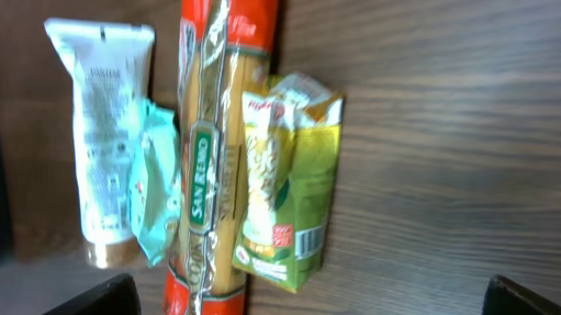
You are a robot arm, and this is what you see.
### The white tube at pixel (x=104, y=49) relative to the end effector axis, up/down, as seen from the wrist camera? Tell me briefly.
3.7 cm up in the wrist view.

### Is the white tube positioned to the left or right of the gripper in this frame? Tell me briefly.
Hmm, left.

### How much do the fingers need to go left or right to get in line with the green tea packet at pixel (x=155, y=171)? Tell me briefly.
From here, 11.9 cm to the left.

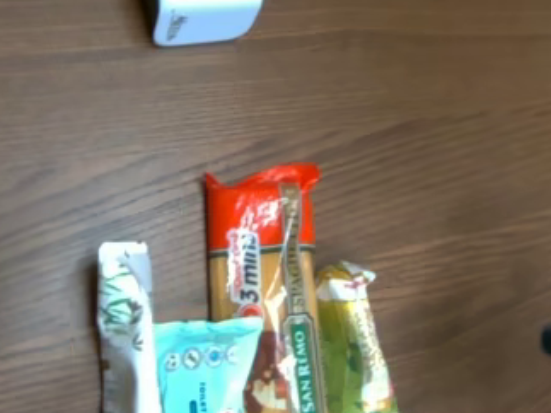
### The green tea packet at pixel (x=360, y=400) relative to the end effector axis, up/down, as seen from the wrist camera? Tell me briefly.
26.0 cm down in the wrist view.

### Is the green tea packet at pixel (x=360, y=400) positioned to the left or right of the gripper in this frame? Tell me briefly.
Hmm, right.

### How much do the fingers need to go left or right to get in line with the teal wipes pack? Tell me briefly.
From here, 3.9 cm to the left.

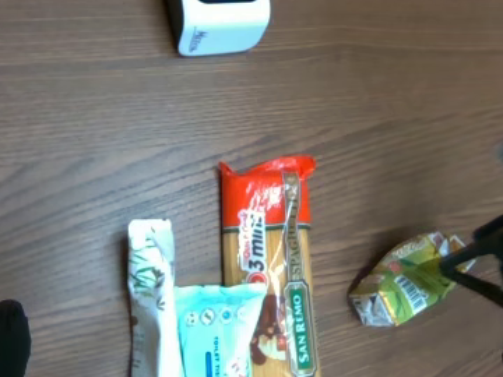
### Is the teal wipes pack positioned to the left or right of the gripper in this frame? Tell me briefly.
Hmm, left.

